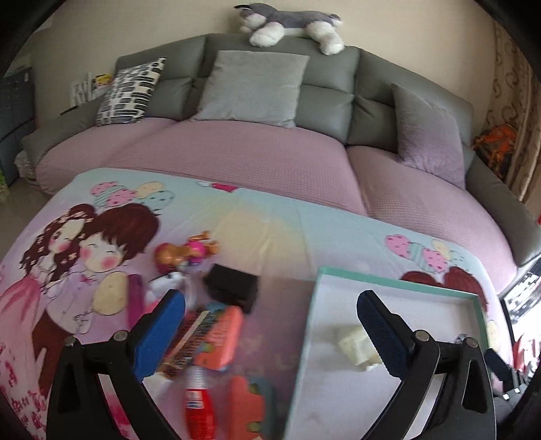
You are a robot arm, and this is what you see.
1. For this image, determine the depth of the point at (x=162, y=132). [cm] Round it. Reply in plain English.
Estimated at 60 cm.
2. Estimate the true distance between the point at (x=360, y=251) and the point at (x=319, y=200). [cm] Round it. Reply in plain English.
Somewhere around 16 cm.
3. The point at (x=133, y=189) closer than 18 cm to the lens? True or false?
false
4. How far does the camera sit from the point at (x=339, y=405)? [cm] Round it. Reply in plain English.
Looks like 14 cm.
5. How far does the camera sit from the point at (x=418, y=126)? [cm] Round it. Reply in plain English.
Around 58 cm.
